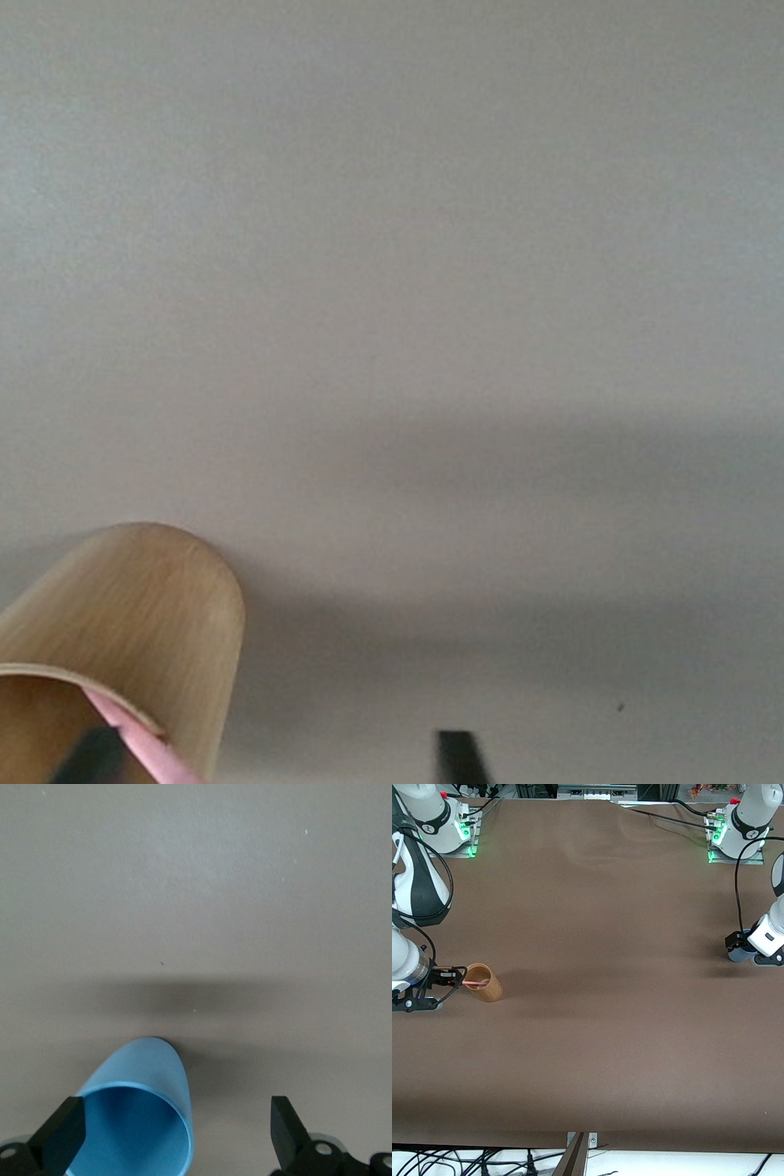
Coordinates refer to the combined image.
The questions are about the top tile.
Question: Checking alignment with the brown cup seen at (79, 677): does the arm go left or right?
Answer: Left.

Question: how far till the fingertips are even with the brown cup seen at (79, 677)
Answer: Approximately 0.038 m.

